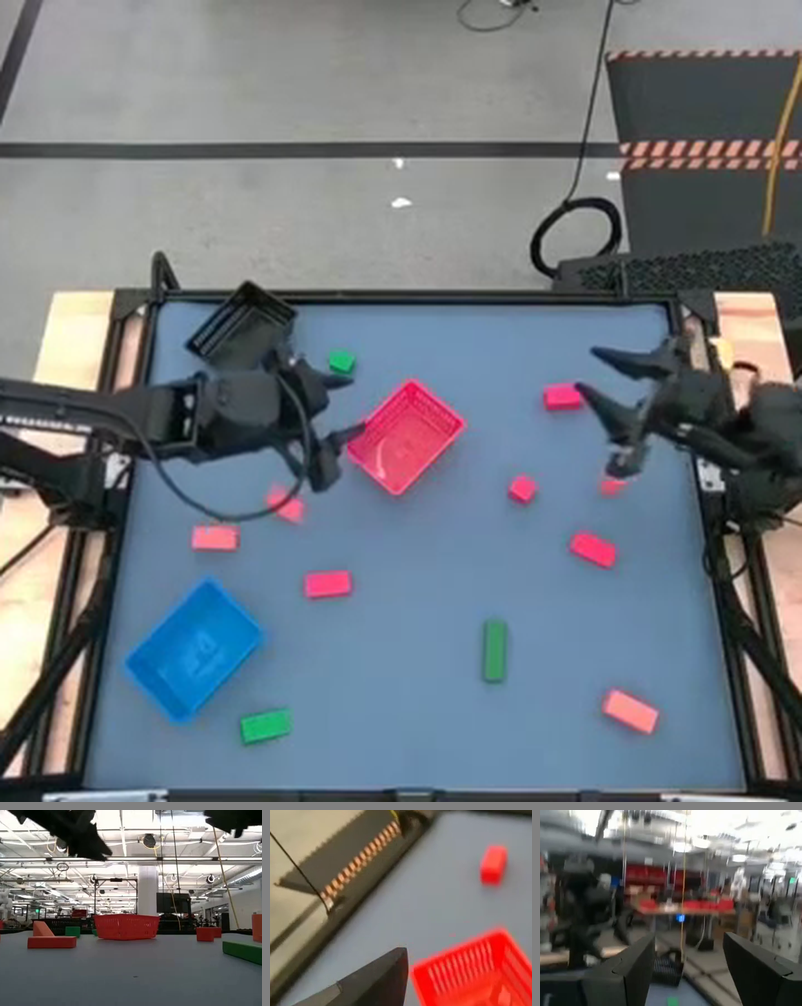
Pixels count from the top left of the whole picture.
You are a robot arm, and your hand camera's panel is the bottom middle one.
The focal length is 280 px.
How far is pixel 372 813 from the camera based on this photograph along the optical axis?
2.623 m

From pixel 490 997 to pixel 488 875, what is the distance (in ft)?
0.640

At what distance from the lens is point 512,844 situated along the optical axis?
1.588 ft

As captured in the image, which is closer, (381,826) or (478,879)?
(478,879)

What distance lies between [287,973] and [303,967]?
0.068 ft

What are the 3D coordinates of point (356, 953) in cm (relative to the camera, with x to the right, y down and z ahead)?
(-5.7, 6.2, 40.3)

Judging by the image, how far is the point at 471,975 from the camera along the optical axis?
12.53 inches

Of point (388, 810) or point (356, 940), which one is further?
point (388, 810)

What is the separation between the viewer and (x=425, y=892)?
0.455 meters

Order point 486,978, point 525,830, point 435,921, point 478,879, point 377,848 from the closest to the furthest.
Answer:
point 486,978
point 435,921
point 478,879
point 525,830
point 377,848

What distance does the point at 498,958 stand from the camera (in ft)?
1.009

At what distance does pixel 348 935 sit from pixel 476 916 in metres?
0.187

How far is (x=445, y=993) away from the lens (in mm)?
319

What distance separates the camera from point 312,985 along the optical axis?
1.255 feet

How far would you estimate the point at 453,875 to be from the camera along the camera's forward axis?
46.6 cm

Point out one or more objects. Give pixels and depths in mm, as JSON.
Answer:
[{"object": "red tray", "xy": [499, 1004], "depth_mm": 290}]

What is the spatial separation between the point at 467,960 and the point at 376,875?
243mm

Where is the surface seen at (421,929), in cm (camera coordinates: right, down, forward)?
(3.0, 3.0, 40.3)
